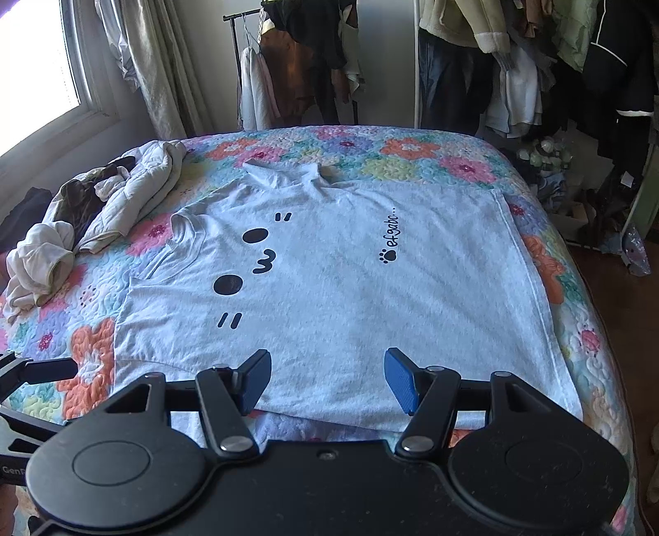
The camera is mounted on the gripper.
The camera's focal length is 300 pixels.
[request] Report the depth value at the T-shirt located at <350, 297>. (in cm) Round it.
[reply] 44
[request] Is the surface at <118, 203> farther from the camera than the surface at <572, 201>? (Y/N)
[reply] N.
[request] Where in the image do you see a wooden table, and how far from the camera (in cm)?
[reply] Not in view.
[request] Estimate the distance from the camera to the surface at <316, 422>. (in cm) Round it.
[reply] 32
